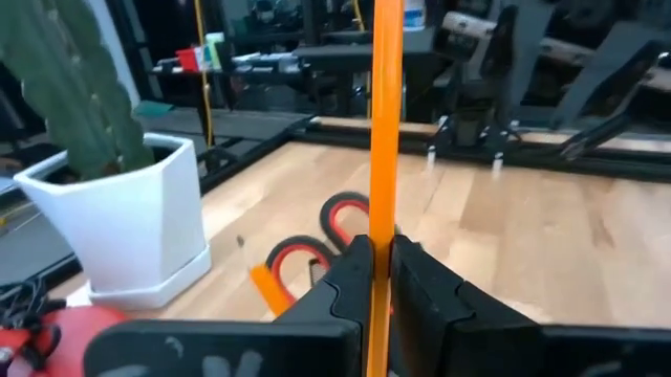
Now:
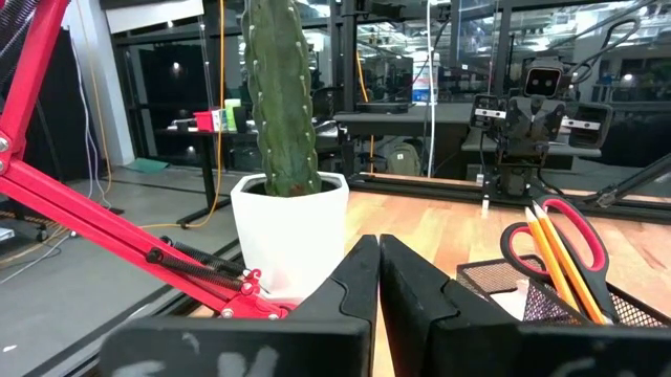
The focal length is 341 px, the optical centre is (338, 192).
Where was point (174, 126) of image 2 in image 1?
[159, 66]
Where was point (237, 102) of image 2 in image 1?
[220, 36]
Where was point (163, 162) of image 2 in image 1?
[167, 104]
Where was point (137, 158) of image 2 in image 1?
[143, 101]
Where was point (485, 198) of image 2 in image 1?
[431, 150]
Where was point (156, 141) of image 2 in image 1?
[159, 82]
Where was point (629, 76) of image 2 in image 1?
out of view
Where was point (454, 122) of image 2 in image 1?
[421, 53]
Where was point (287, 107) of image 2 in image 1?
[50, 61]
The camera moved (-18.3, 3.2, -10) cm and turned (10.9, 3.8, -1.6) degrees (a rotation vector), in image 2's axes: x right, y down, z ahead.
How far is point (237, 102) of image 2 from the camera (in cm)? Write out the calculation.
In image 1: (220, 36)
Lens distortion: small
Corrected for the turn = (220, 36) rotated by (-10.9, -3.8, 1.6) degrees = (206, 103)
Disparity in x = 206 - 237 = -31 px
Pixels from centre = 206 - 338 = -132 px
Depth = (focal length * move right - pixels from centre * move ahead) / disparity = (341 * (-18.3) - (-132) * (-10)) / (-31) = (-6240.3 - 1320) / (-31) = -7560.3 / (-31) = 243.9 cm
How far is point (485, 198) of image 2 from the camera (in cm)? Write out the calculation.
In image 1: (431, 150)
Lens distortion: small
Corrected for the turn = (431, 150) rotated by (-10.9, -3.8, 1.6) degrees = (407, 218)
Disparity in x = 407 - 485 = -78 px
Pixels from centre = 407 - 338 = 69 px
Depth = (focal length * move right - pixels from centre * move ahead) / disparity = (341 * (-18.3) - 69 * (-10)) / (-78) = (-6240.3 - (-690)) / (-78) = -5550.3 / (-78) = 71.2 cm
